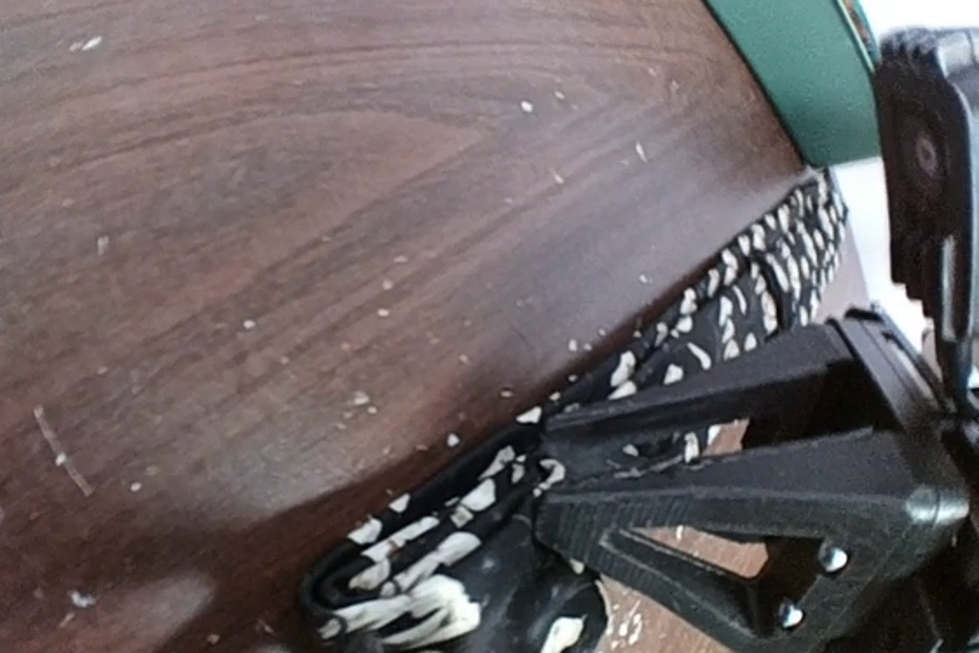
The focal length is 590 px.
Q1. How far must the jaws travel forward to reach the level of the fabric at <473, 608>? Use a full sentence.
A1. Measured along the approach axis, the fingertips are short of the fabric at <473, 608> by 0.9 centimetres.

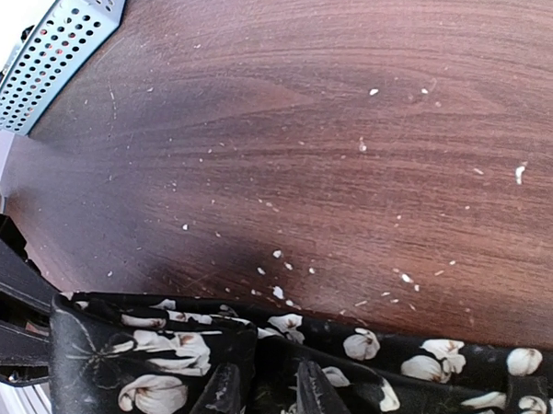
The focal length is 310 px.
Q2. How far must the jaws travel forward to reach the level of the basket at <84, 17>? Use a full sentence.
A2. Measured along the approach axis, the fingertips are short of the basket at <84, 17> by 25.3 centimetres.

